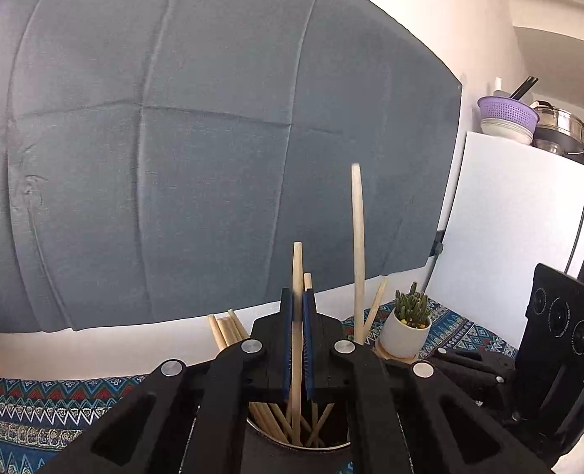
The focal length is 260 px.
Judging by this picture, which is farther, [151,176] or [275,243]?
[275,243]

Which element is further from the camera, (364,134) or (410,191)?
(410,191)

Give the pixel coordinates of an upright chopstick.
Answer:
[296, 270]

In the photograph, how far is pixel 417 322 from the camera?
35.4 centimetres

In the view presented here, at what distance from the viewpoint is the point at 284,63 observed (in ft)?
0.987

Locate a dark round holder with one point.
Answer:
(296, 457)

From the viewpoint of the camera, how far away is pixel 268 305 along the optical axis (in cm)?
45.6

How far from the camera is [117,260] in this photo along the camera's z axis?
28.0cm

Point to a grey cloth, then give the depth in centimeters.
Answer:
[171,149], 27.1 centimeters

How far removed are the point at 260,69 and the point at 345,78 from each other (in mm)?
154

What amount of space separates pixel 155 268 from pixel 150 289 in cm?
3.5

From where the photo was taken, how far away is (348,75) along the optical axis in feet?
1.184

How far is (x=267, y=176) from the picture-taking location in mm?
355

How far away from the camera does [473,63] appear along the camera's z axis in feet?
1.866

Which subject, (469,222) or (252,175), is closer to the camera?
(252,175)

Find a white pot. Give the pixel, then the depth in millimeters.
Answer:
(406, 328), 338 millimeters

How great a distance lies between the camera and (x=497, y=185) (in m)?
0.590

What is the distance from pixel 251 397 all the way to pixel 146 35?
0.350m

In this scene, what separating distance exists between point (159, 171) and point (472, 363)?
356 millimetres

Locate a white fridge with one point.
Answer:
(516,220)

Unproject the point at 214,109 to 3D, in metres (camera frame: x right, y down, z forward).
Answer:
(-0.097, -0.157, 0.280)

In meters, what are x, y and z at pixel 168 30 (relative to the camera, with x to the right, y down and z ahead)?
(-0.149, -0.246, 0.205)
